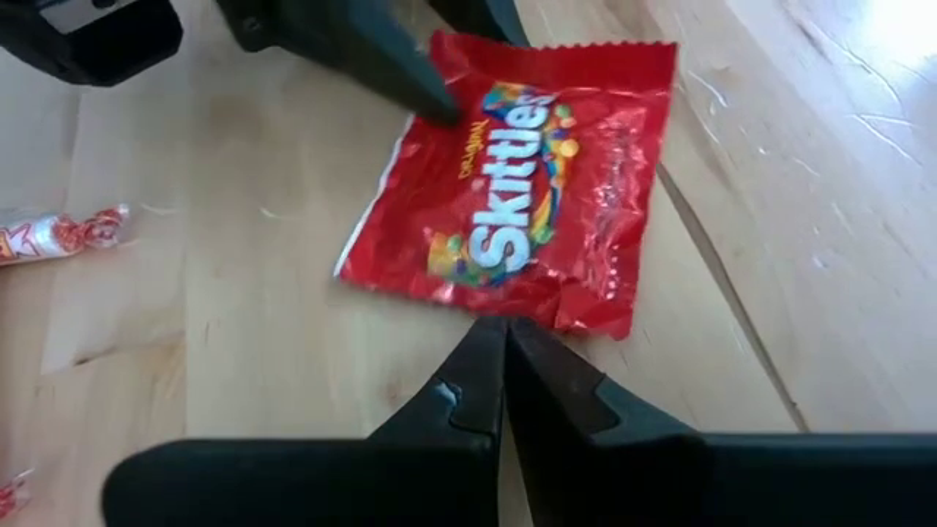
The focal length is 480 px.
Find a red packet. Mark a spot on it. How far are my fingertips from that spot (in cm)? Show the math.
Where the fingertips would meet: pixel (510, 343), depth: about 10.9 cm
Red packet: pixel (499, 232), depth: about 11.6 cm
Ahead = object depth - fingertip depth = 11.6 - 10.9 = 0.7 cm
Right of the fingertips: about -0.2 cm
Down from the fingertips: about -2.6 cm
Distance = sqrt(ahead^2 + right^2 + down^2) = sqrt(0.7^2 + (-0.2)^2 + (-2.6)^2) = 2.7 cm
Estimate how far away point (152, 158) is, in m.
0.156
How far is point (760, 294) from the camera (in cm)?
10.5
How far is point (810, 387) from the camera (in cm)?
9.6
